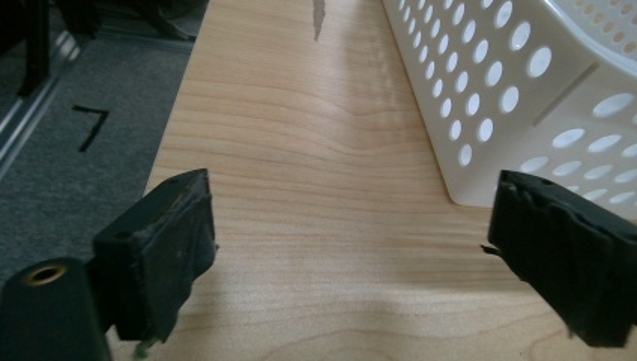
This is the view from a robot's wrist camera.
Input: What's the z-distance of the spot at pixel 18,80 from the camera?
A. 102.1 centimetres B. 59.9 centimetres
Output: B
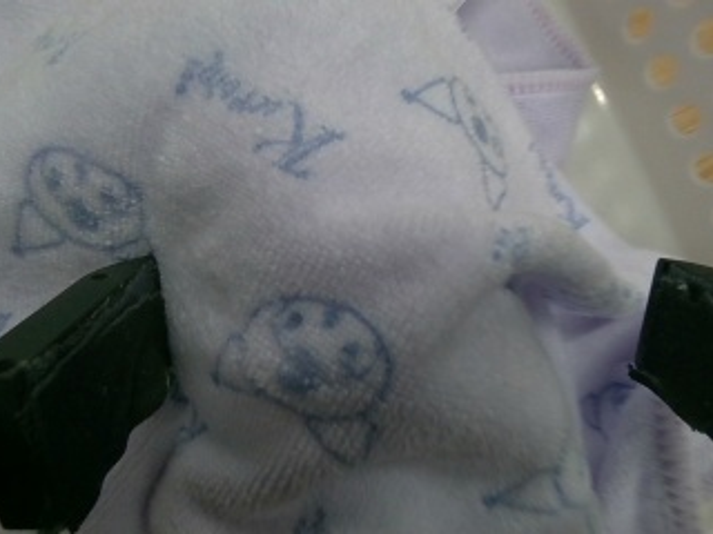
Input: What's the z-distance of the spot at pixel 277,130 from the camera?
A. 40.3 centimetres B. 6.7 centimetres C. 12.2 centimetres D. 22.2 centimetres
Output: B
